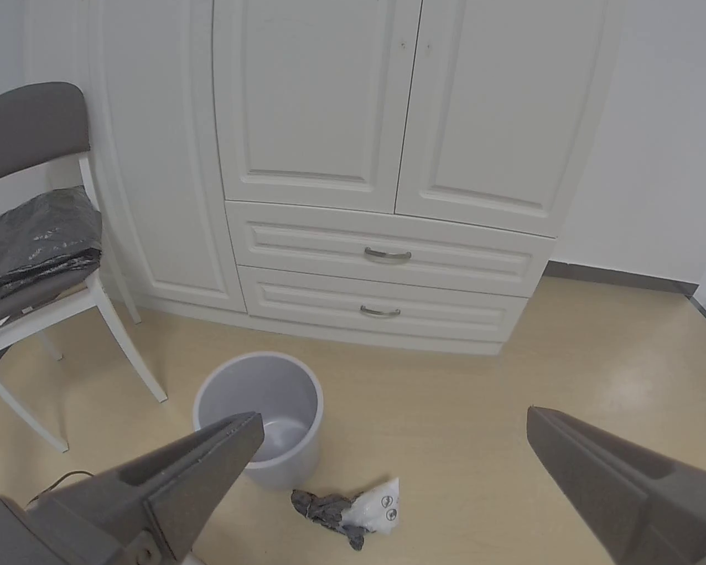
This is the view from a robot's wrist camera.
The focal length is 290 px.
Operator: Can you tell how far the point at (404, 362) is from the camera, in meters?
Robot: The depth is 0.839 meters.
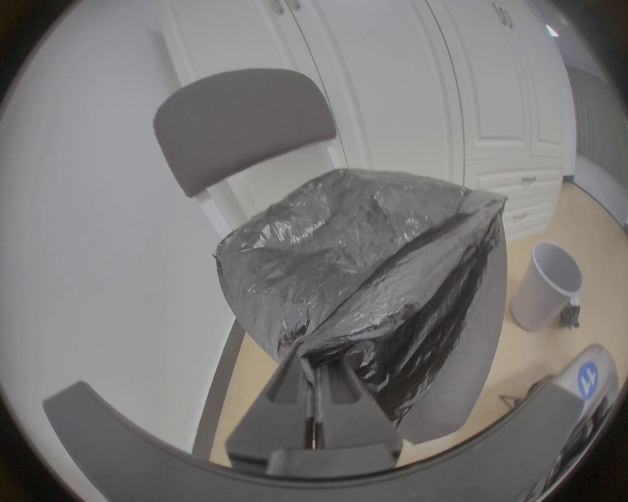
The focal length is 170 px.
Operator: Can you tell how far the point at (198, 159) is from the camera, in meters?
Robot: The depth is 0.220 meters.
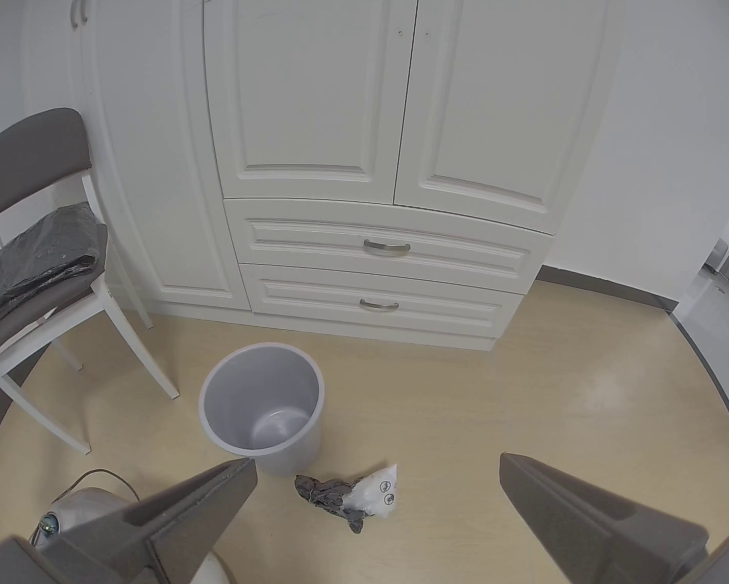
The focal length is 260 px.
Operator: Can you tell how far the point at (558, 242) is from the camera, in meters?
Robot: The depth is 1.089 meters.
